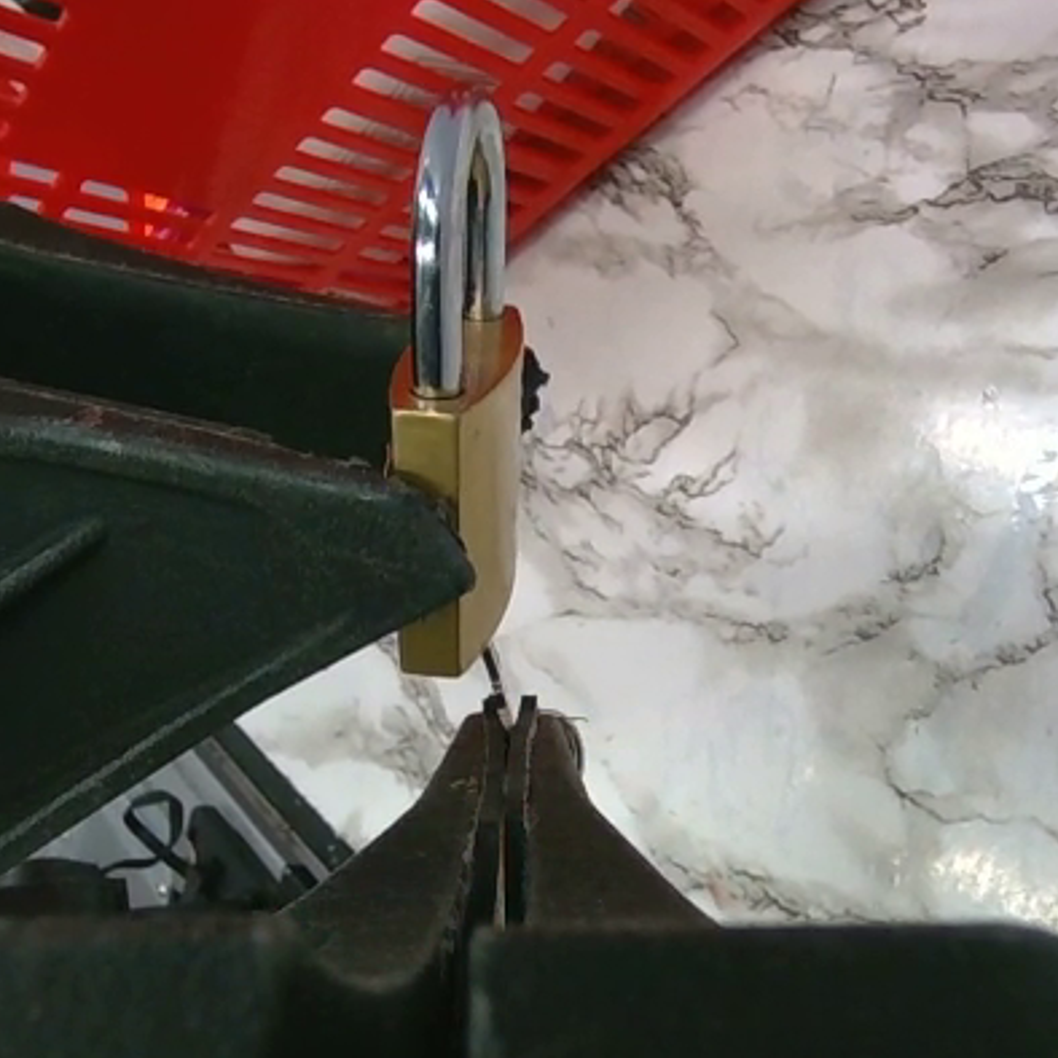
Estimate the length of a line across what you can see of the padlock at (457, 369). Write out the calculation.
Real size ≈ 5.7 cm
Opposite edges: (457, 100), (457, 672)
Size in the image = 672 − 100 = 572 px
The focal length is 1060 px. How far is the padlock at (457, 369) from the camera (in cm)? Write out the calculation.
Distance from the camera = focal length × real size / size in the image = 1060 × 5.7 / 572 = 10.6 cm
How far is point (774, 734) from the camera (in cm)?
31.1
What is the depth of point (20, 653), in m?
0.109
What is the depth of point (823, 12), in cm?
32.4
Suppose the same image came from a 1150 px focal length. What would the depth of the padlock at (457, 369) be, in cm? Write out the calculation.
Distance from the camera = focal length × real size / size in the image = 1150 × 5.7 / 572 = 11.5 cm
